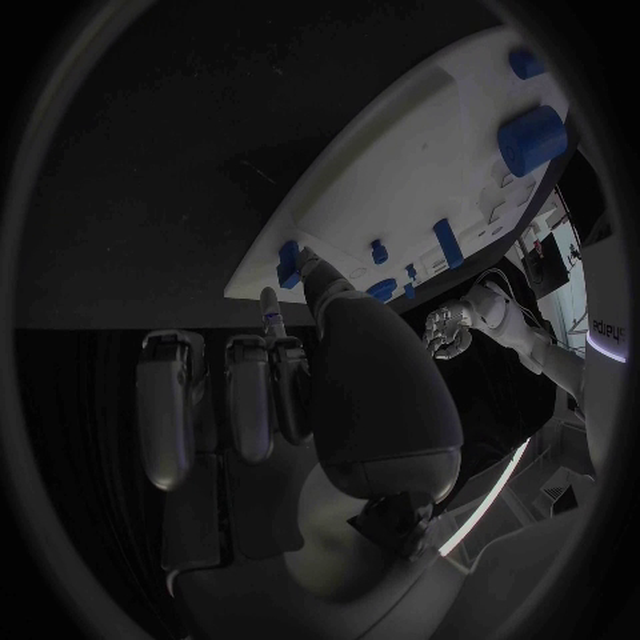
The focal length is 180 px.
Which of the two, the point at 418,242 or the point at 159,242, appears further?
the point at 418,242

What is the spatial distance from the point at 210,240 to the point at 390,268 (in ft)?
0.761

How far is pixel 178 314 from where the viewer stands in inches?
6.86

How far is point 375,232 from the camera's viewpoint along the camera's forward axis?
0.136 meters

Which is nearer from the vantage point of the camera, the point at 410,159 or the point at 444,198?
the point at 410,159

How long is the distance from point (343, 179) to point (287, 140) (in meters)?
0.036

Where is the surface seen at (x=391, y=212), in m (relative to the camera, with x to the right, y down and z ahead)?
(0.057, -0.065, 0.120)

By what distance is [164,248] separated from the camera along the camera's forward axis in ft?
0.332

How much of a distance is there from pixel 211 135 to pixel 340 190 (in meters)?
0.075

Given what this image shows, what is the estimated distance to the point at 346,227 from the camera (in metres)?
0.122

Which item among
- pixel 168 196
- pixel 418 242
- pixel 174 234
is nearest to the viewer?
pixel 168 196

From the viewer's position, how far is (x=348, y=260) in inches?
7.40

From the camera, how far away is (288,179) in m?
0.101

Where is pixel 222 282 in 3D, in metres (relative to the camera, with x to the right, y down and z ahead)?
(-0.093, -0.030, 0.163)

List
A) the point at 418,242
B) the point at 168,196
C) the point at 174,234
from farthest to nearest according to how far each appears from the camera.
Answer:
the point at 418,242
the point at 174,234
the point at 168,196

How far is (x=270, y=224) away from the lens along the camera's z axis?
12.2 centimetres

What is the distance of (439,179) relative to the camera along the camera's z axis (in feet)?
0.321

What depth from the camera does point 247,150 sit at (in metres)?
0.077

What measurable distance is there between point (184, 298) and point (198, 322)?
57 mm

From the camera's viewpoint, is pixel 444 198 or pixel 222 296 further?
pixel 222 296

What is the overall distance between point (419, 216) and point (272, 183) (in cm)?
12.0

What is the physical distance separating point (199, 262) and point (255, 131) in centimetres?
9.7

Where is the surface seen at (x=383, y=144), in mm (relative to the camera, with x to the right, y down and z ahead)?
(35, -73, 73)
